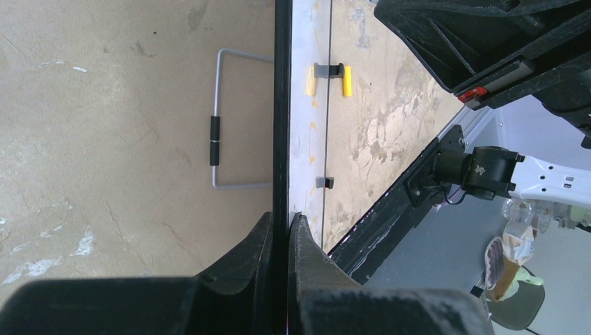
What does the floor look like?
It is a bare, brownish-grey floor with pale, worn patches.
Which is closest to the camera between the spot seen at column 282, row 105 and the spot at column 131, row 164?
the spot seen at column 282, row 105
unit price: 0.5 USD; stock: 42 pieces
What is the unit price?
The unit price is 0.5 USD.
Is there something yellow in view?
Yes, a small yellow piece.
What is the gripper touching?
Its dark fingers appear to be at the edge of an upright panel with a black edge and a clear or pale face.
